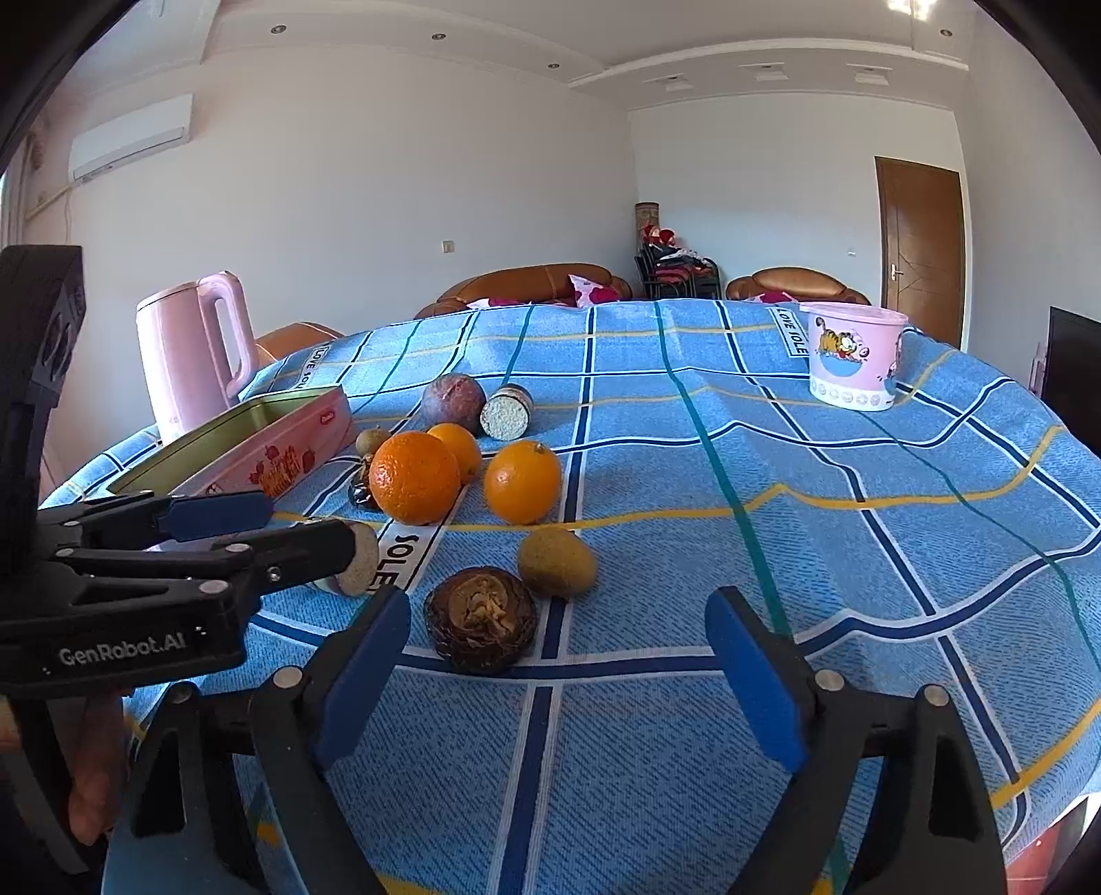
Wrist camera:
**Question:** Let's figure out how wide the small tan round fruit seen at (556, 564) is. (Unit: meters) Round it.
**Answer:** 0.03 meters

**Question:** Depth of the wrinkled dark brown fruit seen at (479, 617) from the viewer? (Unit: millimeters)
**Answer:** 119 millimeters

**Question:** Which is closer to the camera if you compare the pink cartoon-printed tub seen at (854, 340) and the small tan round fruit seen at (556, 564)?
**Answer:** the small tan round fruit

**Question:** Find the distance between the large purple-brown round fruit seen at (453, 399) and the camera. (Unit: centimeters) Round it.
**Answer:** 27 centimeters

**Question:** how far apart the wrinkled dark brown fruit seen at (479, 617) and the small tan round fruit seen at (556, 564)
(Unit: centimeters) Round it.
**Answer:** 4 centimeters

